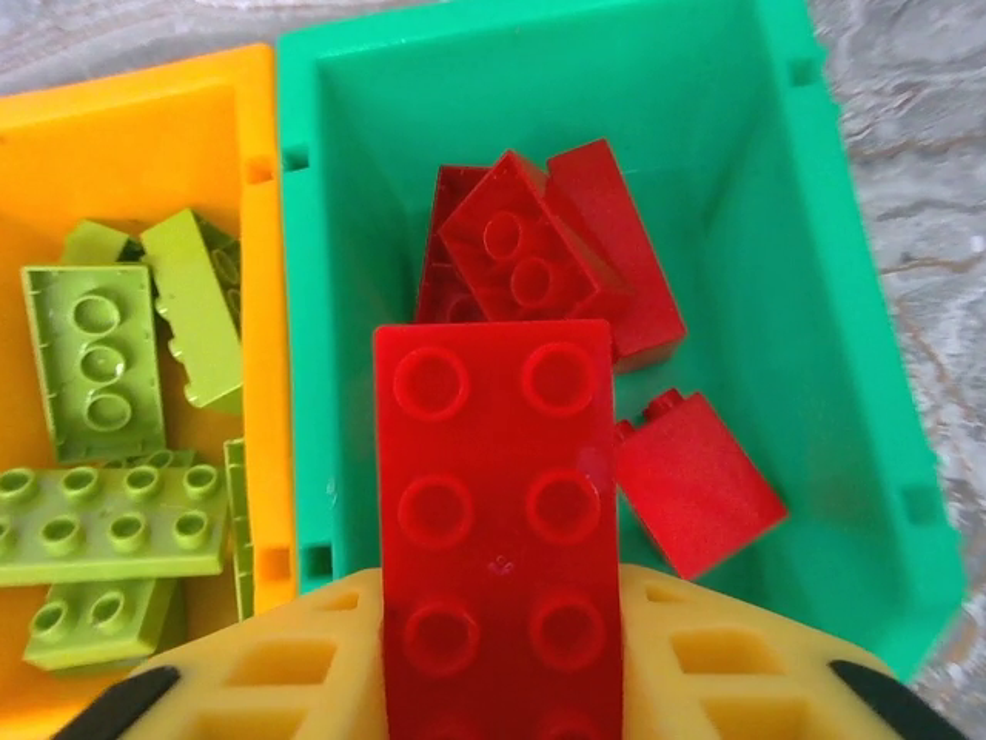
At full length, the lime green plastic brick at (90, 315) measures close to 6.1 centimetres.
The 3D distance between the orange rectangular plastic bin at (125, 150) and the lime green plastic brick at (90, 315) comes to 5.6 centimetres.
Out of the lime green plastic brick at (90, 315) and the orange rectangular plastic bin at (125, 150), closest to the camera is the orange rectangular plastic bin.
